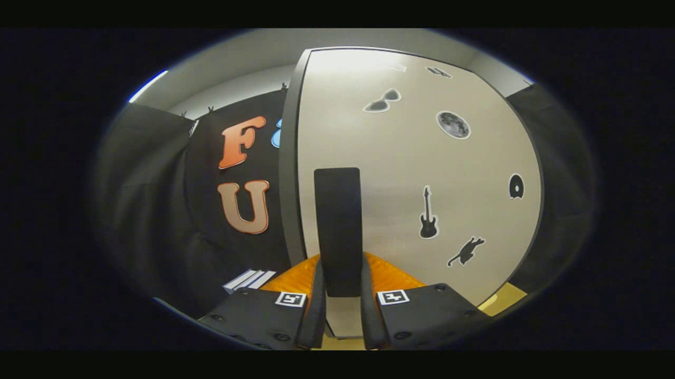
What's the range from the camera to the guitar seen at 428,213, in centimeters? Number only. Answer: 15.4
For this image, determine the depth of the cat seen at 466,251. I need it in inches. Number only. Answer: 6.0
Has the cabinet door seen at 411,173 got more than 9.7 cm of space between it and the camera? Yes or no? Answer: Yes.
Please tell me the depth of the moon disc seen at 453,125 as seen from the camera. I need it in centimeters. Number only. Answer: 14.9
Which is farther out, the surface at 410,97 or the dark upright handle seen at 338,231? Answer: surface at 410,97
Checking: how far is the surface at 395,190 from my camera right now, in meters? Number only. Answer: 0.155
